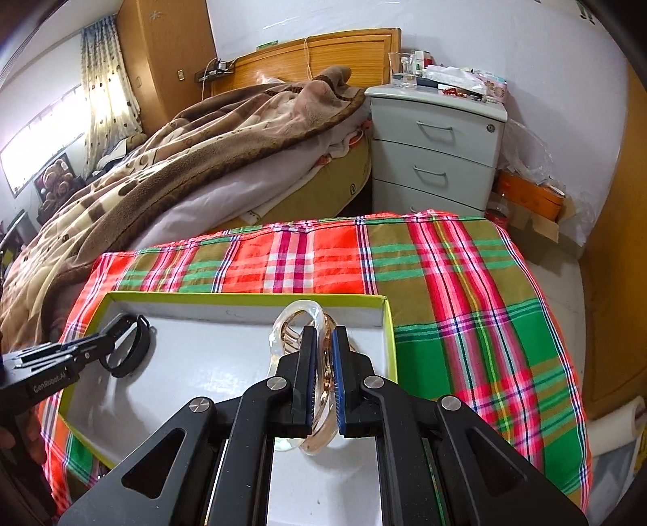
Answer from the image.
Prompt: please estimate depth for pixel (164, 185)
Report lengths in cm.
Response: 41.5

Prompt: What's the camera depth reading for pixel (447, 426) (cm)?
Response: 5.1

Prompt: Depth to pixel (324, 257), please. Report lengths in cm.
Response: 22.1

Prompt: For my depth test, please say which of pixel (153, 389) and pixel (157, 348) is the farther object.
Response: pixel (157, 348)

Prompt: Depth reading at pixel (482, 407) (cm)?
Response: 11.9

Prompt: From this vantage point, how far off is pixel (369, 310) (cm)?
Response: 15.9

